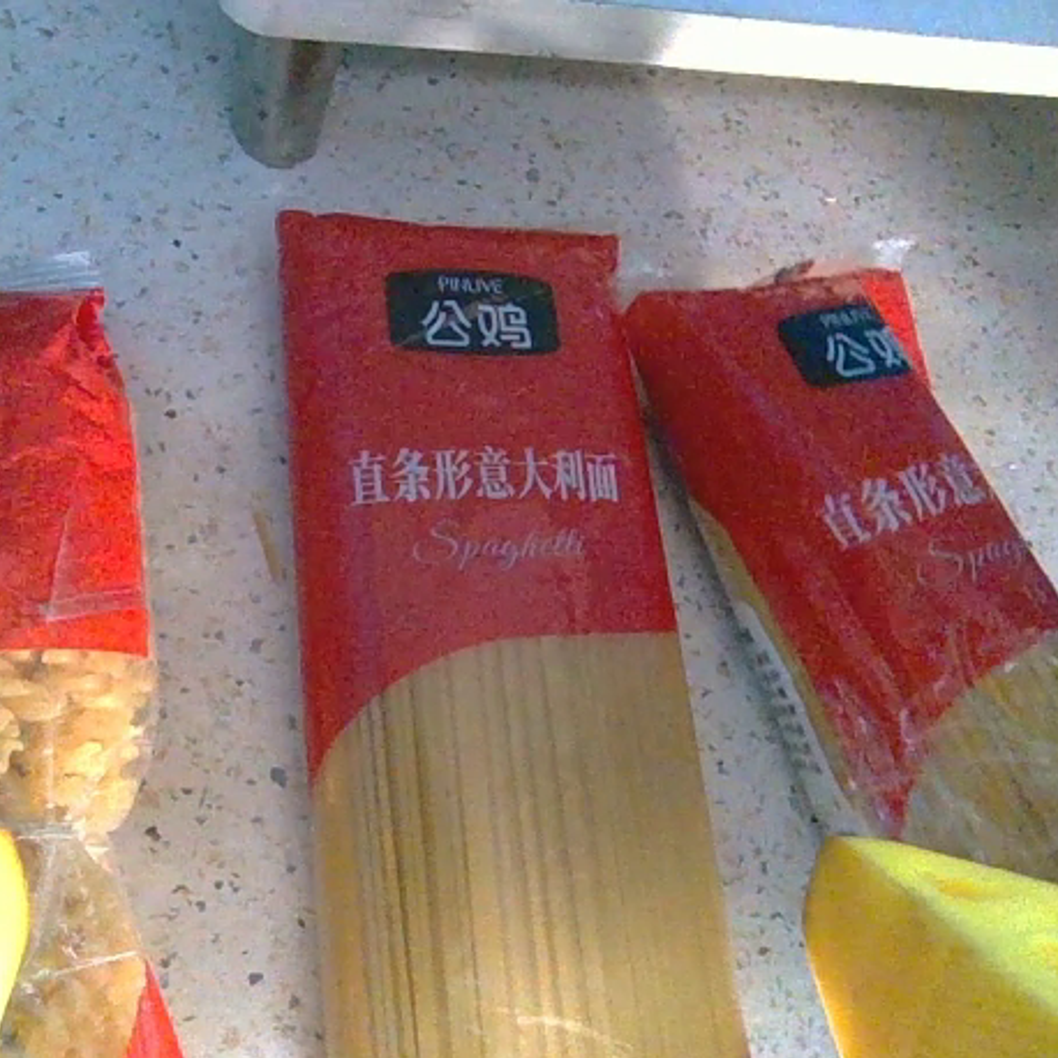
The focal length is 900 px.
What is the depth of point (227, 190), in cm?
22.7
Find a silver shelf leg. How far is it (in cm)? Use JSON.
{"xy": [285, 75], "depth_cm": 20.5}
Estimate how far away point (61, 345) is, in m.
0.168
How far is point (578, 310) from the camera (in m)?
0.211
